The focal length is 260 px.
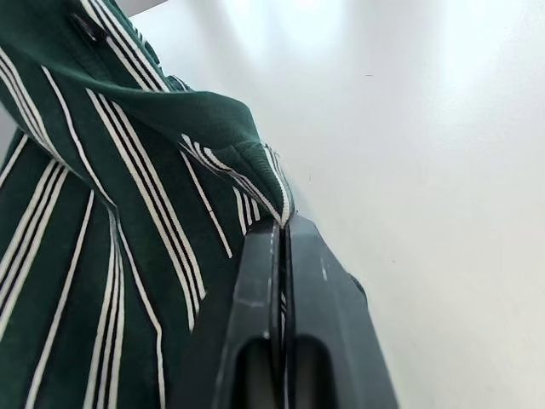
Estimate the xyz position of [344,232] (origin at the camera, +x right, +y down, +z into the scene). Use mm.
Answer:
(34, 9, 130)

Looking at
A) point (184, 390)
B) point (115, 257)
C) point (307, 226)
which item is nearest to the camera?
point (184, 390)

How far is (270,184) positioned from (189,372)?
61 millimetres

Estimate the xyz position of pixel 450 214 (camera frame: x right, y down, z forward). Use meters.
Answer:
(0.082, 0.000, 0.122)

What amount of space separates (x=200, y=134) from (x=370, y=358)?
0.10 m

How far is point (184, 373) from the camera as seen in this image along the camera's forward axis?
0.05m

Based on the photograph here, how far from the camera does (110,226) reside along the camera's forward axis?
0.511ft

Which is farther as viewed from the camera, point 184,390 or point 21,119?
point 21,119

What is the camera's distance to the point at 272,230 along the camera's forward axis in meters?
0.08

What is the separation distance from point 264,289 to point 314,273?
0.041 feet

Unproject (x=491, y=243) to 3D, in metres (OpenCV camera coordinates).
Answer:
(0.091, 0.012, 0.110)

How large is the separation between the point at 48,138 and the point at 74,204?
0.04 meters

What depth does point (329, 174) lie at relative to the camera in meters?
0.15

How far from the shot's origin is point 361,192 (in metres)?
0.14

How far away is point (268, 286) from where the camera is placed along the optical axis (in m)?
0.06

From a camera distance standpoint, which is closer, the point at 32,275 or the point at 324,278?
the point at 324,278

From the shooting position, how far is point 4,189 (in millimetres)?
156

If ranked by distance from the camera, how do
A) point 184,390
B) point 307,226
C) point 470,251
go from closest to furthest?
1. point 184,390
2. point 307,226
3. point 470,251

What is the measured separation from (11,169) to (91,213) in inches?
2.28

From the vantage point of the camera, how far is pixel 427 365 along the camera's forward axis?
0.303 feet

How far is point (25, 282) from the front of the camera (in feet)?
0.47

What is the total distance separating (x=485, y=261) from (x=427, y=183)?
4.6 cm

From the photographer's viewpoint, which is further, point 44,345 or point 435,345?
point 44,345
